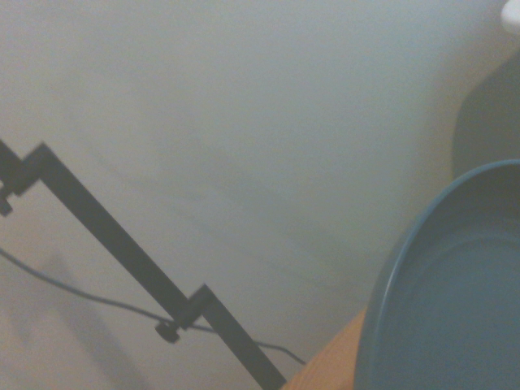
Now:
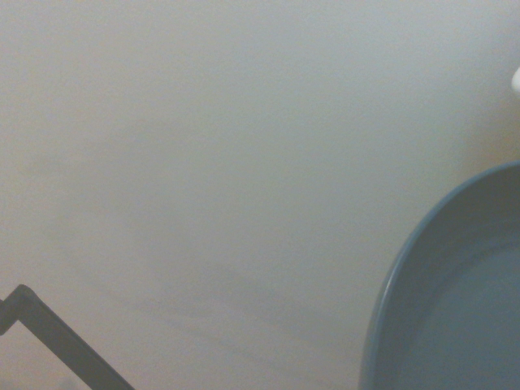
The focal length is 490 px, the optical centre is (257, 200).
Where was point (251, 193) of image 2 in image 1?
[259, 83]
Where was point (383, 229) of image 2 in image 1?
[360, 135]
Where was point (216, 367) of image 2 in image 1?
[198, 248]
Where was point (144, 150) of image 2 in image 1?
[166, 17]
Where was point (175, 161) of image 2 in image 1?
[195, 35]
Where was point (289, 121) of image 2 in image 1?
[306, 14]
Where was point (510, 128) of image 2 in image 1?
[474, 59]
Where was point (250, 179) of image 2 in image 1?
[261, 69]
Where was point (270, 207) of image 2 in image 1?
[273, 100]
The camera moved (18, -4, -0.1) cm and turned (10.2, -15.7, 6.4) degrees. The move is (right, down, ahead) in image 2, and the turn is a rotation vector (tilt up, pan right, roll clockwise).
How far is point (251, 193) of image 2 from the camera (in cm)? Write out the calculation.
Match in image 1: (259, 83)
Lens distortion: small
With the camera's turn undone = (259, 83) rotated by (-10.2, 15.7, -6.4) degrees = (386, 163)
Parallax in x = 386 − 251 = 135 px
Pixels from centre = 386 − 257 = 129 px
Depth = (focal length × move right − pixels from centre × move ahead) / parallax = (490 × 18 − 129 × (-0.1)) / 135 = (8820 − (-12.9)) / 135 = 8832.9 / 135 = 65.4 cm
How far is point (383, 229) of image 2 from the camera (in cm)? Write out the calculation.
Match in image 1: (360, 135)
Lens distortion: small
With the camera's turn undone = (360, 135) rotated by (-10.2, 15.7, -6.4) degrees = (507, 201)
Parallax in x = 507 − 383 = 124 px
Pixels from centre = 507 − 257 = 250 px
Depth = (focal length × move right − pixels from centre × move ahead) / parallax = (490 × 18 − 250 × (-0.1)) / 124 = (8820 − (-25)) / 124 = 8845 / 124 = 71.3 cm
